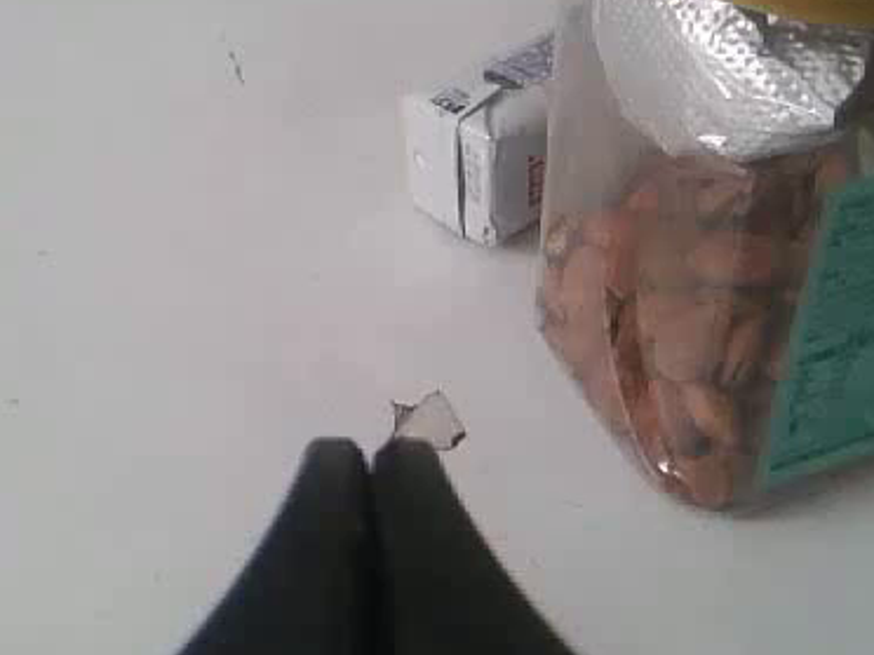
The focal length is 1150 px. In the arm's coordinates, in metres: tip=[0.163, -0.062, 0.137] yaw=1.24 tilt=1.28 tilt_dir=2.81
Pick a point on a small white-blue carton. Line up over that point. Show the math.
Small white-blue carton: at (480, 153)
Going straight down, the gripper lands: below the image
Gap right in the image ≈ 0.036 m
Gap up in the image ≈ 0.215 m
Image right, in the arm's axes = (cos(yaw), sin(yaw)) = (cos(1.24), sin(1.24)) = (0.325, 0.946)
Image up, in the arm's axes = (-sin(yaw), cos(yaw)) = (-0.946, 0.325)
Move = gap right × image right + gap up × image up = 0.036 × (0.325, 0.946) + 0.215 × (-0.946, 0.325) = (-0.192, 0.104) m
Goal = tip + move = (0.163, -0.062) + (-0.192, 0.104) = (-0.029, 0.042) m
Distance to move = √((-0.192)² + 0.104²) = 0.218 m
Lined up before moving (within 0.02 m)? 0.218 ≥ 0.02, so no
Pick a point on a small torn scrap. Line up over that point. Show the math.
Small torn scrap: at (431, 421)
Going straight down, the gripper lands: below the image
Gap right in the image ≈ 0.020 m
Gap up in the image ≈ 0.145 m
Image right, in the arm's axes = (cos(yaw), sin(yaw)) = (cos(1.24), sin(1.24)) = (0.325, 0.946)
Image up, in the arm's axes = (-sin(yaw), cos(yaw)) = (-0.946, 0.325)
Move = gap right × image right + gap up × image up = 0.020 × (0.325, 0.946) + 0.145 × (-0.946, 0.325) = (-0.131, 0.066) m
Goal = tip + move = (0.163, -0.062) + (-0.131, 0.066) = (0.032, 0.004) m
Distance to move = √((-0.131)² + 0.066²) = 0.147 m
Lined up before moving (within 0.02 m)? 0.147 ≥ 0.02, so no
